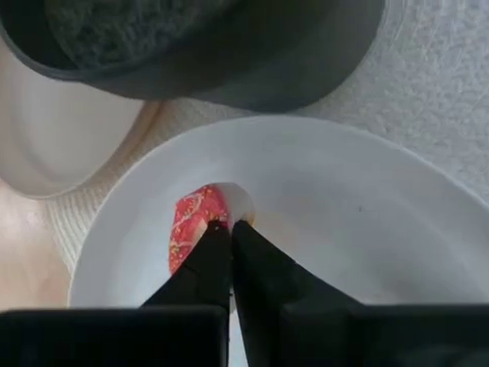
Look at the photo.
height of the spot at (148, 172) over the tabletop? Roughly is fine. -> 2 cm
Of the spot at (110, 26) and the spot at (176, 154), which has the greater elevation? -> The spot at (110, 26)
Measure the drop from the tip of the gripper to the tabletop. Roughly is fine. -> 4 cm
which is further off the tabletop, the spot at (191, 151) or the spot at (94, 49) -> The spot at (94, 49)
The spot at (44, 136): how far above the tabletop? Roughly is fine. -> 0 cm
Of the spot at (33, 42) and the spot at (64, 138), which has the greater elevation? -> The spot at (33, 42)
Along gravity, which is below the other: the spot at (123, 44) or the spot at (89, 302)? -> The spot at (89, 302)
